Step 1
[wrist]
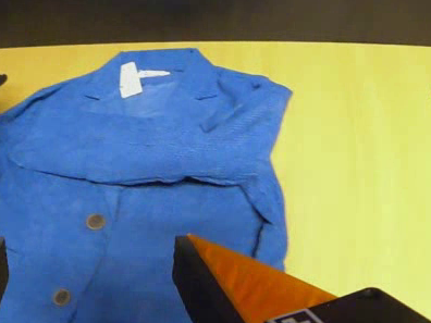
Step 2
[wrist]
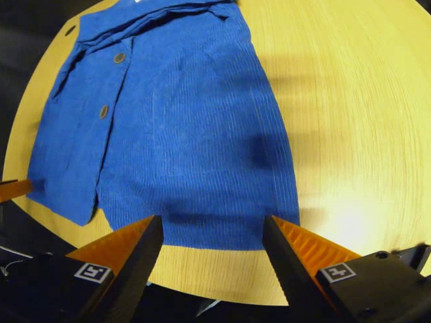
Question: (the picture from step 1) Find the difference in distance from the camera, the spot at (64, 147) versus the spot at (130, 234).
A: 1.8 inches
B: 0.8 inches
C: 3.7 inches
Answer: C

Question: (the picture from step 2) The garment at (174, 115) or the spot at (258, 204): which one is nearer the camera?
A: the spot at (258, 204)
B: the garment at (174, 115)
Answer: A

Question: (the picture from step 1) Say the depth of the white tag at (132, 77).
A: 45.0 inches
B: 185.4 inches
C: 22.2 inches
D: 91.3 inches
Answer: C

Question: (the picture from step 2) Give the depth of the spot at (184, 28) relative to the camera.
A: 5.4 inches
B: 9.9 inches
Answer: B

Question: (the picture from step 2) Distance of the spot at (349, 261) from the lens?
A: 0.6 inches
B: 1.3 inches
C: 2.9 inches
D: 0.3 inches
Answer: C

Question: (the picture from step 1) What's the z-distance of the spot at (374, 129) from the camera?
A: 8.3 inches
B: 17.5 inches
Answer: B

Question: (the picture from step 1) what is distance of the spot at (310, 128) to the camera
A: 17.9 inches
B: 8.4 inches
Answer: A

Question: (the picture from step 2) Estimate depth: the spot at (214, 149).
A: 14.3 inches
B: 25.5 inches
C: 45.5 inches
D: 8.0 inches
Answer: D

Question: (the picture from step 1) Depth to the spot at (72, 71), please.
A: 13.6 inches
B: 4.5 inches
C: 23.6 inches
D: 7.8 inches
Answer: C

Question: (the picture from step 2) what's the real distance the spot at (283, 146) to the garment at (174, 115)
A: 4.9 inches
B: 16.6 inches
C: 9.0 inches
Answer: A

